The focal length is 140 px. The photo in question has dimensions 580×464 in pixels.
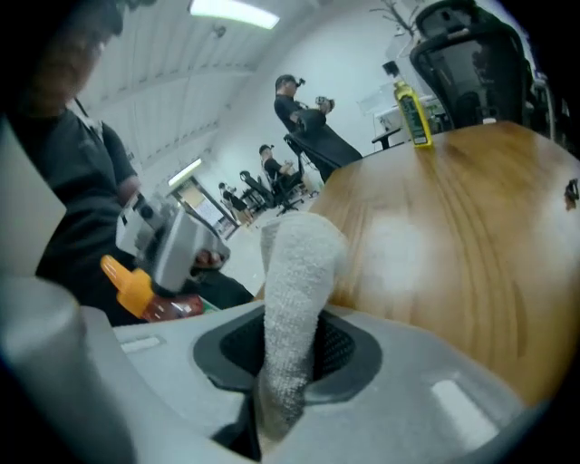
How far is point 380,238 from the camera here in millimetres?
173

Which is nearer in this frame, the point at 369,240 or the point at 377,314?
the point at 377,314

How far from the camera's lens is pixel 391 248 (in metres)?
0.150

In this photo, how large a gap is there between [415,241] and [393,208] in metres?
0.077

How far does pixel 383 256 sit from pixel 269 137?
3.208 meters

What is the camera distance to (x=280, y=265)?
0.090 metres

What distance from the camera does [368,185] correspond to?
0.288 m

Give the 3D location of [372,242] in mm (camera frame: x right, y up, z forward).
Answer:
(115, -14, 177)

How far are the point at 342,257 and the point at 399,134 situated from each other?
9.560 feet

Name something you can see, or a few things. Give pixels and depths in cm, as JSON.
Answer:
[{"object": "soft cloth", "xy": [299, 263], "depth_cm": 8.7}]

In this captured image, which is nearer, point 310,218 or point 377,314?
point 310,218

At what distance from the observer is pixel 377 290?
0.129 meters

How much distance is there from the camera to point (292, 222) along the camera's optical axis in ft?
0.294

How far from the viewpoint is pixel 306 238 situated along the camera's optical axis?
0.285 ft

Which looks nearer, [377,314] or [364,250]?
[377,314]

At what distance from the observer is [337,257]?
9.0cm

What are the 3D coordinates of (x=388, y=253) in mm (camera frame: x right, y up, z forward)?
(121, -26, 150)
